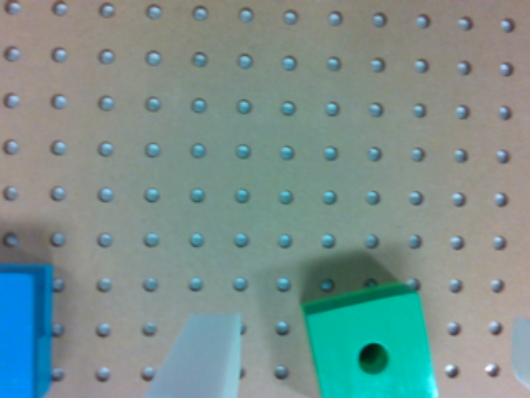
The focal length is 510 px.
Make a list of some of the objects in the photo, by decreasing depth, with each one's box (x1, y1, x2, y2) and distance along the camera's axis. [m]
1. green block: [301, 282, 439, 398], 0.266 m
2. blue plastic block: [0, 264, 53, 398], 0.254 m

